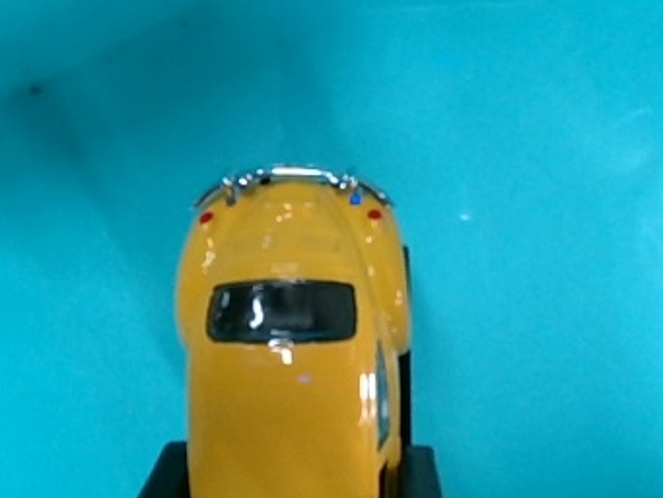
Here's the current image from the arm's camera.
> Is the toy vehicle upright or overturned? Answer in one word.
Upright
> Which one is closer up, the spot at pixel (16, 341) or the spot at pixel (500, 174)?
spot at pixel (500, 174)
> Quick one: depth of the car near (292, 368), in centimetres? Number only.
13.5
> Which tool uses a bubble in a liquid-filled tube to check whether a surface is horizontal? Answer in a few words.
A spirit level
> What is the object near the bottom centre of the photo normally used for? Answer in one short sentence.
It is a model car, used for play or display.
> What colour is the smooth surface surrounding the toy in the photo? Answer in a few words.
Turquoise blue
